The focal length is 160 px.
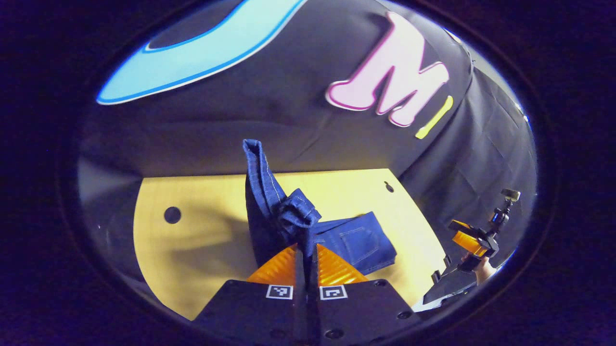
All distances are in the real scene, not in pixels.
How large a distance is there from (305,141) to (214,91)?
8.53 inches

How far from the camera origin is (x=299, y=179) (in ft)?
1.527

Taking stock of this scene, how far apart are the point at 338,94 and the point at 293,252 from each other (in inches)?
9.93

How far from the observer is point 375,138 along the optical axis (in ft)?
1.275

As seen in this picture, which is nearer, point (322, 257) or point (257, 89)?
point (322, 257)

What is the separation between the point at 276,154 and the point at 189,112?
211 millimetres

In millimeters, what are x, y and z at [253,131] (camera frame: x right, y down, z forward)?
(-94, -88, 243)

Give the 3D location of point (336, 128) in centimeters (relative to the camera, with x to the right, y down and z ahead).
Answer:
(5.8, -11.4, 30.6)

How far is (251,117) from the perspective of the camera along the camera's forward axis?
21.2cm

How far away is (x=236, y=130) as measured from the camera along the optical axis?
224 millimetres

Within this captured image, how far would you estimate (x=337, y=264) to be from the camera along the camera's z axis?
91 millimetres

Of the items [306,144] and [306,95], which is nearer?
[306,95]

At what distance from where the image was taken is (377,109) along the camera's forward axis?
273 mm

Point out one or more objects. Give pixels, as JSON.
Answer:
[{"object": "pale wooden tabletop", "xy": [192, 240]}, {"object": "dark blue denim jeans", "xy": [269, 211]}]

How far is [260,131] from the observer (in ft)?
0.814

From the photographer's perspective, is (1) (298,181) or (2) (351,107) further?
(1) (298,181)

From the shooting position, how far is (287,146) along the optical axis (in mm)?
316

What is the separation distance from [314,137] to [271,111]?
123 millimetres
